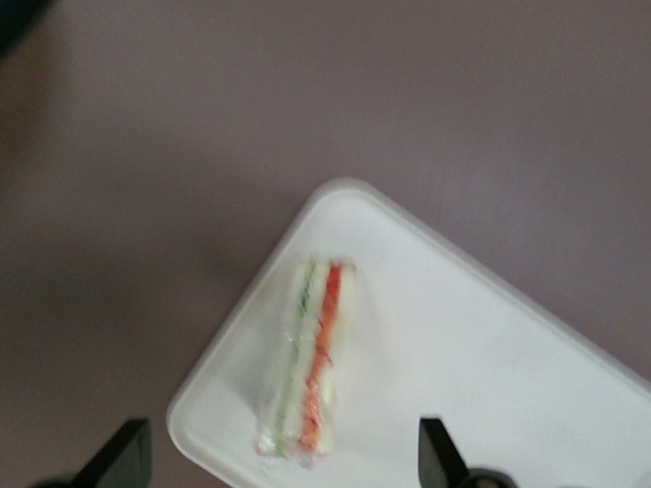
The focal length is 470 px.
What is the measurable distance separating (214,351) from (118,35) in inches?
10.12

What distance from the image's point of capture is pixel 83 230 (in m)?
0.38

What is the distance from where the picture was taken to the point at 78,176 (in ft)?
1.23

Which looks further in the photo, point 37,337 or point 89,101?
point 37,337

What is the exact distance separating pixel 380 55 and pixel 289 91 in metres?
0.07

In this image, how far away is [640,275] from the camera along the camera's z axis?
35.0 centimetres

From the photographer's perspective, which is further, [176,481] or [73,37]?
[176,481]

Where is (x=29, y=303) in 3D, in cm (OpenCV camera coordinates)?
(-24.0, 4.9, 38.9)

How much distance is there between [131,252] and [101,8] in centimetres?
18.8

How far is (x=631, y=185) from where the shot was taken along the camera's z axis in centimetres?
34.4

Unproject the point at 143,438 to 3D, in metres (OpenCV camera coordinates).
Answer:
(-0.054, 0.058, 0.141)

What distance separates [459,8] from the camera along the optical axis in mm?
340

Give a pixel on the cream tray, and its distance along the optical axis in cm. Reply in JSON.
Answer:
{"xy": [501, 349], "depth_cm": 36.3}

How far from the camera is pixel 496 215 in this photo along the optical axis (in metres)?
0.35

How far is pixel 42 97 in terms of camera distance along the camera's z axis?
1.213 feet

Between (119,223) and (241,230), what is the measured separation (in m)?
0.10

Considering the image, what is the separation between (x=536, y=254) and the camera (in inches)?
13.97

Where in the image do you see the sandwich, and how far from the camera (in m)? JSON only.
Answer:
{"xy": [309, 361], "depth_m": 0.332}

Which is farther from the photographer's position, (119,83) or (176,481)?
(176,481)
